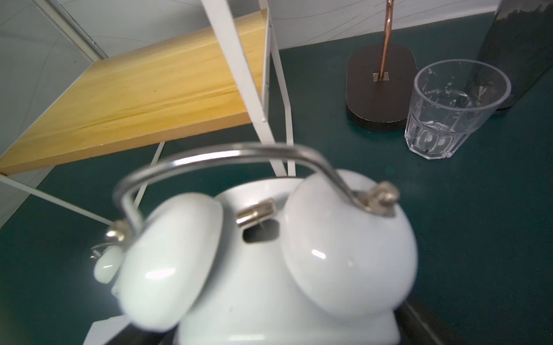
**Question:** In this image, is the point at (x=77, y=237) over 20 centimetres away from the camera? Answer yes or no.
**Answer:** Yes.

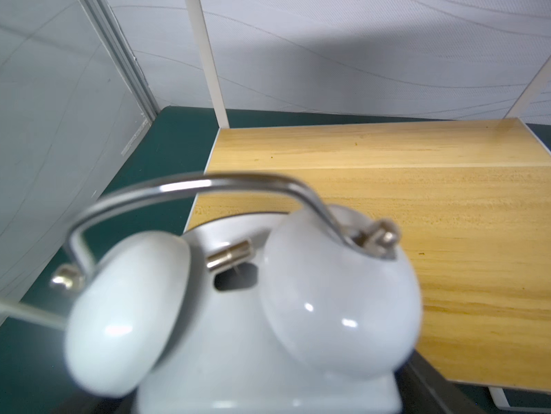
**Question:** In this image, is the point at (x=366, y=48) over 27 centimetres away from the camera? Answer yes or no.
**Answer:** Yes.

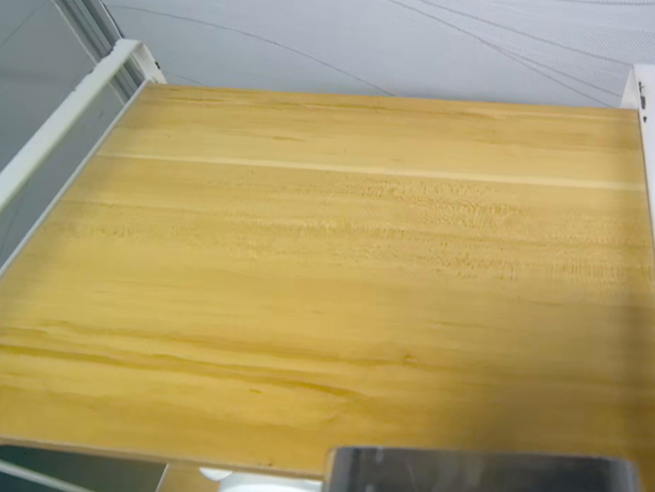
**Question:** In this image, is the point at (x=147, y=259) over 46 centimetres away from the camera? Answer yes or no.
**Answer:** No.

